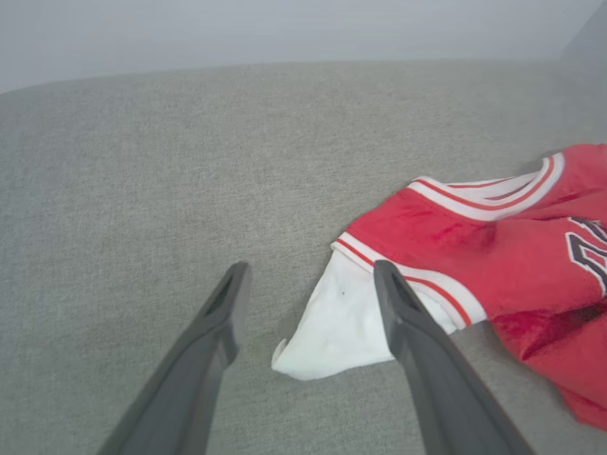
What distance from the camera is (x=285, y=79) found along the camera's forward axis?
330mm

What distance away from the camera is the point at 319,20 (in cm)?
45.9

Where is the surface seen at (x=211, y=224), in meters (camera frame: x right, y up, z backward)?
(-0.069, 0.002, -0.236)

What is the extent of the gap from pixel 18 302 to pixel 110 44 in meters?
0.380

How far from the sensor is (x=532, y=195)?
236 mm

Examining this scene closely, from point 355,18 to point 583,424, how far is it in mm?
543

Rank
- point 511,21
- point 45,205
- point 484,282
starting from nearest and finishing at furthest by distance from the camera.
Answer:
point 484,282 → point 45,205 → point 511,21

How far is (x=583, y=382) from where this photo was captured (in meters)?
0.166

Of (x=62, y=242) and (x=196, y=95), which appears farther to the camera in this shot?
(x=196, y=95)

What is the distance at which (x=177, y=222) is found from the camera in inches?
9.30

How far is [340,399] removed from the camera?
0.188 metres

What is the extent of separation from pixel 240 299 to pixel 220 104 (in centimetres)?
25.9

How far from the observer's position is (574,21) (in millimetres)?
537

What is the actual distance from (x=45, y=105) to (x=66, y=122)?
4.0 centimetres

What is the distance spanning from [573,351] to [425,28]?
1.714 ft

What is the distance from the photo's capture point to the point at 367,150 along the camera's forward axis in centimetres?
27.7

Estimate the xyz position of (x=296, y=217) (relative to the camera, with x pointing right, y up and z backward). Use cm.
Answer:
(-0.6, 0.8, -24.0)

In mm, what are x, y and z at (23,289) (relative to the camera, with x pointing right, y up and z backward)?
(-193, -43, -213)

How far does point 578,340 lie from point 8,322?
364mm

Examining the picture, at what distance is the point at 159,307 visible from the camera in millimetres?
207

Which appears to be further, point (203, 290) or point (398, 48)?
point (398, 48)

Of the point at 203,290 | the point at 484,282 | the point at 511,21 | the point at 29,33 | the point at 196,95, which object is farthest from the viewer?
the point at 511,21

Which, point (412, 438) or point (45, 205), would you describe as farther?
point (45, 205)
